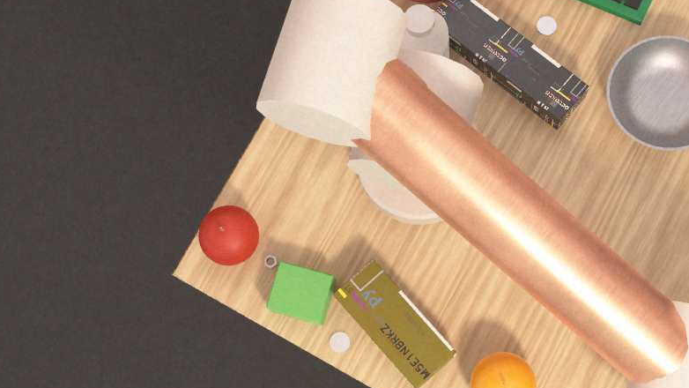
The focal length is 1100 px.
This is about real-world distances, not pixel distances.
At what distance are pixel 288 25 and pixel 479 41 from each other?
312mm

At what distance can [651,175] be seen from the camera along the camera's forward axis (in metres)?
1.154

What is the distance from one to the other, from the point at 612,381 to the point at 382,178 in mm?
316

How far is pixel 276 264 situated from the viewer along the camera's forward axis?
1.167 m

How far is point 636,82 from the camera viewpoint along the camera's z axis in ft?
3.854

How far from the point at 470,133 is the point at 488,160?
28 millimetres

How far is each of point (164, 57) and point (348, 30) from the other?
3.631ft

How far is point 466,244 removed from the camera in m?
1.158

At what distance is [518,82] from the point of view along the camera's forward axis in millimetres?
1154

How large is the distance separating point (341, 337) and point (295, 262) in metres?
0.094

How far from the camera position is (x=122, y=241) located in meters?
1.879

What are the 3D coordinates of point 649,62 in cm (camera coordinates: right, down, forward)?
(32.4, -14.0, 117.2)

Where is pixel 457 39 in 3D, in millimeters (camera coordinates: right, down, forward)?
(120, -164, 1172)

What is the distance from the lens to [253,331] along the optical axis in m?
1.820

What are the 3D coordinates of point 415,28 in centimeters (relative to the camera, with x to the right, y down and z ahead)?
(6.9, -16.2, 108.2)

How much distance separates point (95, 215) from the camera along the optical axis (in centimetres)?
189.5

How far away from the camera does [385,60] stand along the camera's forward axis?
915mm

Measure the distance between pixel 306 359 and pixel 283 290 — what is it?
689mm
